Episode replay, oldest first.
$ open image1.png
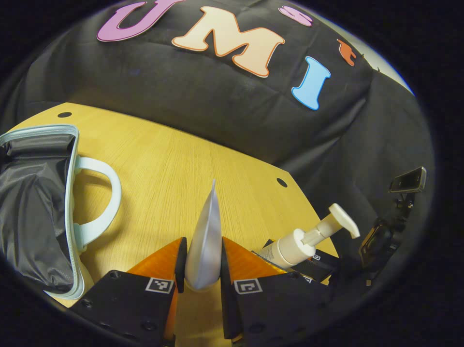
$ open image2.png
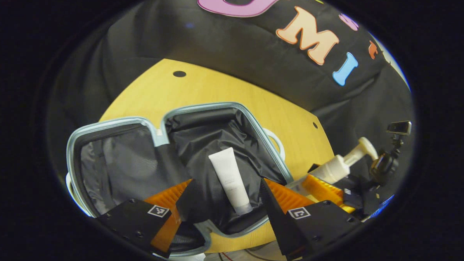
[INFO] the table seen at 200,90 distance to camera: 0.415 m
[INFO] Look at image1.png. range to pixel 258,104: 0.506 m
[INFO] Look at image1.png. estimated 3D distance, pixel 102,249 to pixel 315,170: 0.881 m
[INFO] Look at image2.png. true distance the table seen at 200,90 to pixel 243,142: 0.260 m
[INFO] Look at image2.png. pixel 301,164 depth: 0.404 m
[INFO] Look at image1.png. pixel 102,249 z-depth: 0.115 m
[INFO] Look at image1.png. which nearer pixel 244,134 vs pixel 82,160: pixel 82,160
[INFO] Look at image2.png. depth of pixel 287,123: 0.526 m
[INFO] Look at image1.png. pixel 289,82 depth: 0.455 m
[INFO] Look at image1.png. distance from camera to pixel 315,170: 0.744 m
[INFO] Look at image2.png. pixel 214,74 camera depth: 0.519 m
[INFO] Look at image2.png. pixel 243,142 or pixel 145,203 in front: pixel 145,203
